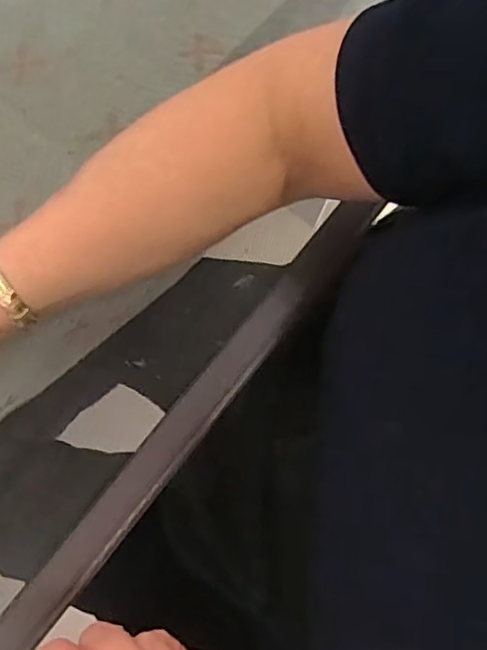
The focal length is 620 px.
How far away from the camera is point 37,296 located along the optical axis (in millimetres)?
307

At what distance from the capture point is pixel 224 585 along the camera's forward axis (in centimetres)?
43.0

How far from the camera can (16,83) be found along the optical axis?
1.313 feet

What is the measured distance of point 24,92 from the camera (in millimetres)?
398

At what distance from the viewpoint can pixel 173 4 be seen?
0.43 m

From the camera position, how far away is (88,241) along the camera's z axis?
30.8 centimetres

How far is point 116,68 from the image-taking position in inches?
16.16

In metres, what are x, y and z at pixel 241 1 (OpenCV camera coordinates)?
(-0.006, -0.226, 0.447)

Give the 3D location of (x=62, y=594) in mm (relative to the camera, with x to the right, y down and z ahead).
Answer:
(-95, 139, 306)

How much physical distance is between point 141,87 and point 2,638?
0.34m

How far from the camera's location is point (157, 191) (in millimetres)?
309

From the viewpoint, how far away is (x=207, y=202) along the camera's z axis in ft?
1.06

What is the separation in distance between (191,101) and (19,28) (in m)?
0.19

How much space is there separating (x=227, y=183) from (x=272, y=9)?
0.20 meters

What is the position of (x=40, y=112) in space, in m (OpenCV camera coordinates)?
(-0.136, -0.140, 0.395)

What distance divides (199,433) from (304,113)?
0.18 meters
